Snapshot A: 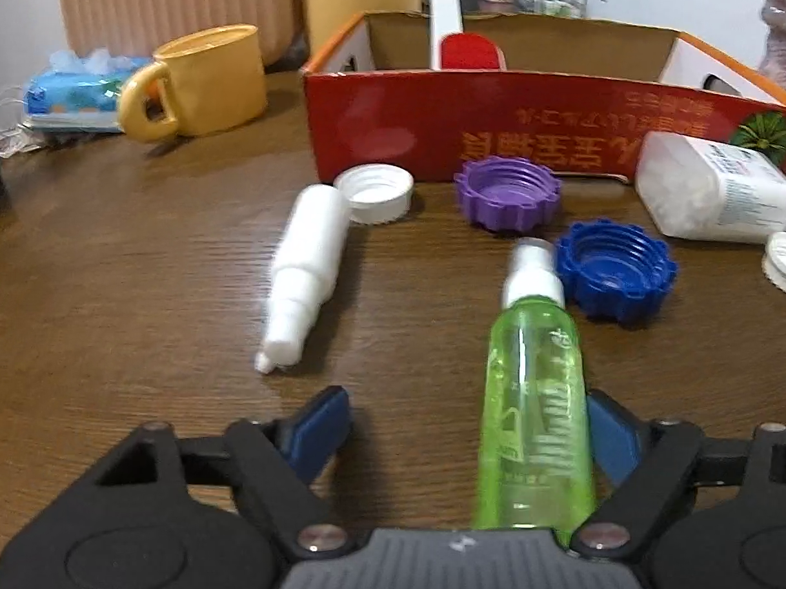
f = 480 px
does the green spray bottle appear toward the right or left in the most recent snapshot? right
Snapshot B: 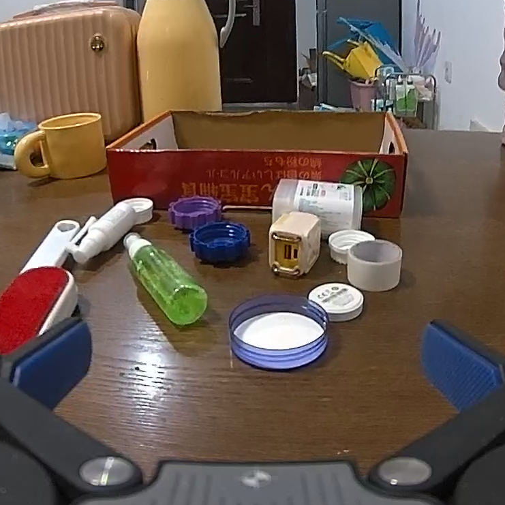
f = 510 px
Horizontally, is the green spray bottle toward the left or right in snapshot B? left
